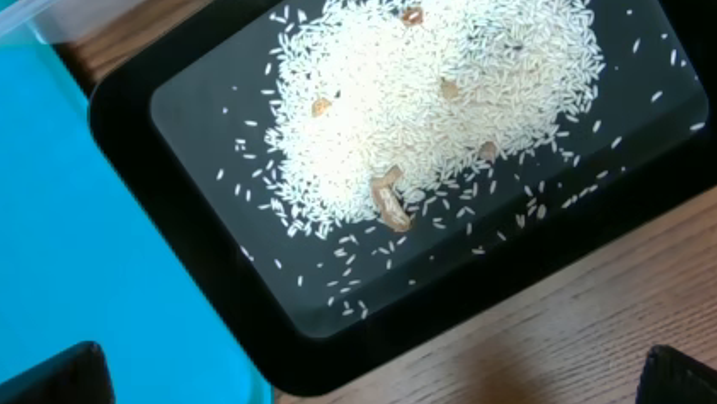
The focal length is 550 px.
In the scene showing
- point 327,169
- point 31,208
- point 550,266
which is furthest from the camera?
point 31,208

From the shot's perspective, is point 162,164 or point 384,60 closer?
point 384,60

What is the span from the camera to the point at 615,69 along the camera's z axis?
268 millimetres

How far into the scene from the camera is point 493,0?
264 mm

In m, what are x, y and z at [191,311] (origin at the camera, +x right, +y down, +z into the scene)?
(-0.096, 0.062, 0.324)

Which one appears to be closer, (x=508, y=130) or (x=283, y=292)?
(x=508, y=130)

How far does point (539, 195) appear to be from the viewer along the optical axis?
0.948ft

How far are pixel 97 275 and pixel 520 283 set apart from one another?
235mm

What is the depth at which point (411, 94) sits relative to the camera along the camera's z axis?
0.279m

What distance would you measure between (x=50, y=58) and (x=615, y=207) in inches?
11.96

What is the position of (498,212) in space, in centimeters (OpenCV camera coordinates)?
(7.4, 0.5, 29.3)

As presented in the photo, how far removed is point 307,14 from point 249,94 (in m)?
0.051

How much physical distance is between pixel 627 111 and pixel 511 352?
146 millimetres

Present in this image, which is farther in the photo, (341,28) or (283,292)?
(283,292)

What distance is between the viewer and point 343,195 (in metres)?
0.297

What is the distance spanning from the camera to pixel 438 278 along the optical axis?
1.003 feet

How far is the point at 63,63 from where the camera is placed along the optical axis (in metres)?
0.288

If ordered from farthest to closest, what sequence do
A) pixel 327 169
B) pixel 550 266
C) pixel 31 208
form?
pixel 31 208 > pixel 327 169 > pixel 550 266

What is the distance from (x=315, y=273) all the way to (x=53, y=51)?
18.1 centimetres

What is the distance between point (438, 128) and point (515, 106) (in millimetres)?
40

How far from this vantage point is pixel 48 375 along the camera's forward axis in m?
0.081

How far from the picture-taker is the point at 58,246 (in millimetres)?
321

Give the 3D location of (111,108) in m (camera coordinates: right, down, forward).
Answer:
(-0.120, -0.046, 0.270)
